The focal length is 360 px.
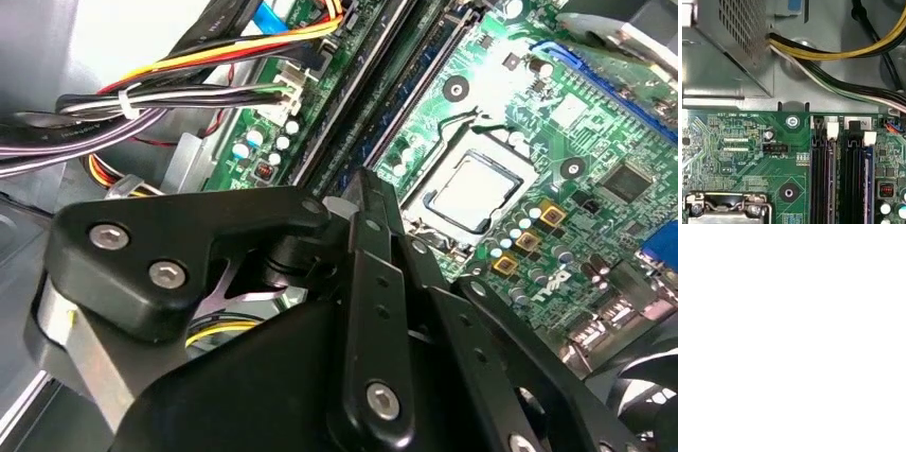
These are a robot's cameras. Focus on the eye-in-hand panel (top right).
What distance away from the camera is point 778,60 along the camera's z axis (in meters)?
0.231

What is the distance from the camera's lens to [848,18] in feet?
0.758

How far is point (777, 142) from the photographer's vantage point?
21.7cm

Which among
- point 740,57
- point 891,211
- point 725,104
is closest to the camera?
point 740,57

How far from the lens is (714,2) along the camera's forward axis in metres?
0.092

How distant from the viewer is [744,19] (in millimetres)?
135

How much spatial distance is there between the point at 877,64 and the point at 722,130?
0.107m

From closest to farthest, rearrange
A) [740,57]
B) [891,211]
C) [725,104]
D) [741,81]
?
[740,57]
[741,81]
[891,211]
[725,104]

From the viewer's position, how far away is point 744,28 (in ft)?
0.436

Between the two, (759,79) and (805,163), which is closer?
(759,79)

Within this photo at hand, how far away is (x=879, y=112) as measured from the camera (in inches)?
8.63

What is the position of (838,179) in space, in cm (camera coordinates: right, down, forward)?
(2.7, 4.1, 20.9)

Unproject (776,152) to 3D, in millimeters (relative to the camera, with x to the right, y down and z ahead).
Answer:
(-10, 24, 211)

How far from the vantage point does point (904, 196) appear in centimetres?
20.4

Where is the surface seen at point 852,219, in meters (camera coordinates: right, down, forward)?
(0.035, 0.063, 0.203)

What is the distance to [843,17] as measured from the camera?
23.1 cm

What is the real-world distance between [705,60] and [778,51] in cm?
10.0

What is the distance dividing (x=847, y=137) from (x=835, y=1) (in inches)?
3.54

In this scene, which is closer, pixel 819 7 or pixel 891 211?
pixel 891 211

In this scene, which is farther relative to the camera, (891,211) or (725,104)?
(725,104)

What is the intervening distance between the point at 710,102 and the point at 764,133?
42 millimetres

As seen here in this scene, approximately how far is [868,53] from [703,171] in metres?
0.120

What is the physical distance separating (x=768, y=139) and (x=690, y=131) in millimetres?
50
